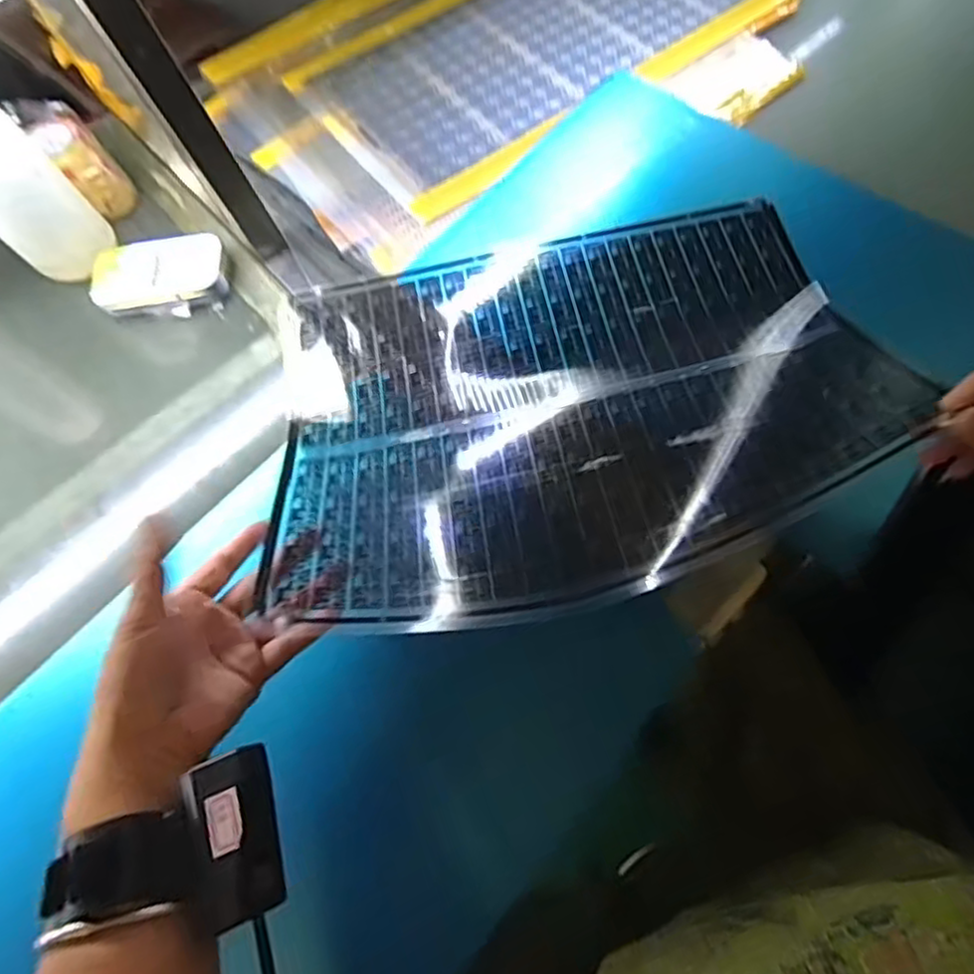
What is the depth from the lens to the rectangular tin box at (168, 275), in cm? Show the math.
Opposite edges: (88, 291), (228, 269)
Real span parallel to the image plane ≈ 12.7 cm
Span in pixels = sqrt((228 - 88)^2 + (291 - 269)^2) = 142 px
Focal length ≈ 680 px
Distance from the camera = focal length * real span / span in pixels = 680 * 12.7 / 142 = 60.8 cm
